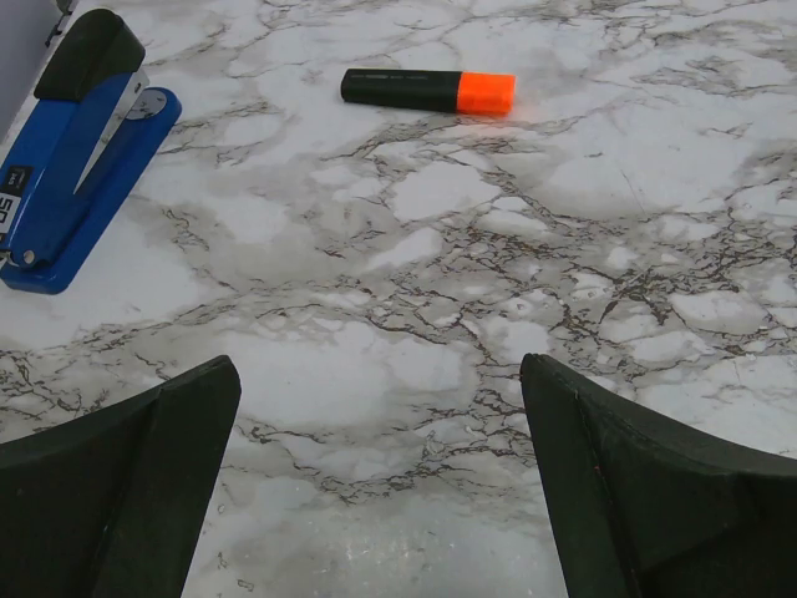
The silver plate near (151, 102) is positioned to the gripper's left.
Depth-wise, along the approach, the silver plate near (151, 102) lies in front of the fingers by 8.2 in.
